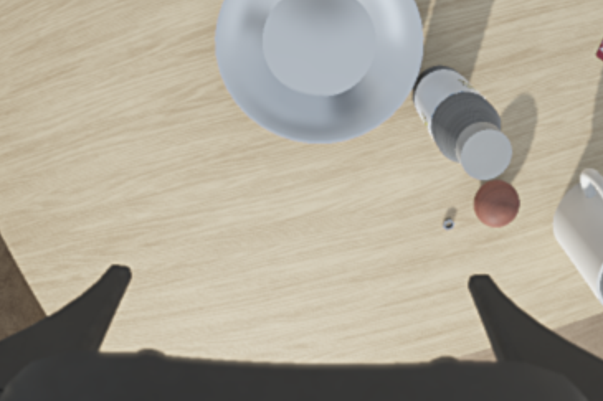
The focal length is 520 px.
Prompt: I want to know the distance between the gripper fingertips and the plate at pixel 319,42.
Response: 29.6 centimeters

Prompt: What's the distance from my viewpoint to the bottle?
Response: 29.3 centimeters

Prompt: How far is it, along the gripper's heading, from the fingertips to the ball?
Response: 25.7 centimeters

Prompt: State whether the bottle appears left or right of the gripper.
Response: right

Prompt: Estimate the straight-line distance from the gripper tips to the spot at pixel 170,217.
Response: 36.0 centimeters

